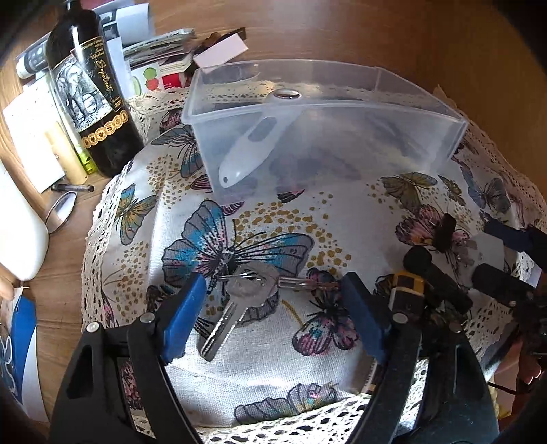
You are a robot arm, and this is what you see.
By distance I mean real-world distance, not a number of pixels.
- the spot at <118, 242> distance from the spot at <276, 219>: 0.123 metres
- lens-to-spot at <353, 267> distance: 0.122 metres
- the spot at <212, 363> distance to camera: 0.087 metres
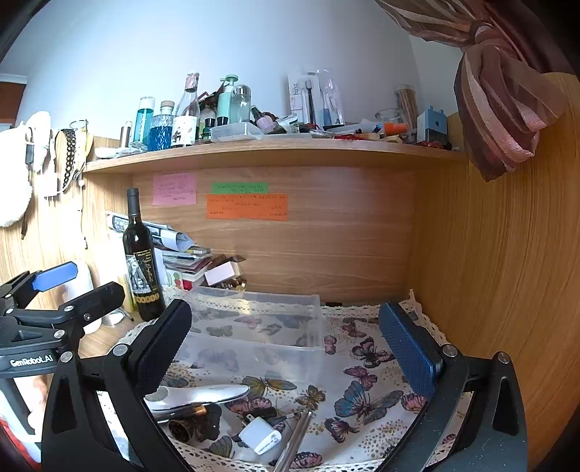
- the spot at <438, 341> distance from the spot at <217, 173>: 0.606 metres
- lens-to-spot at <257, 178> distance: 0.512 metres
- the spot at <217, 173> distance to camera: 0.518 metres
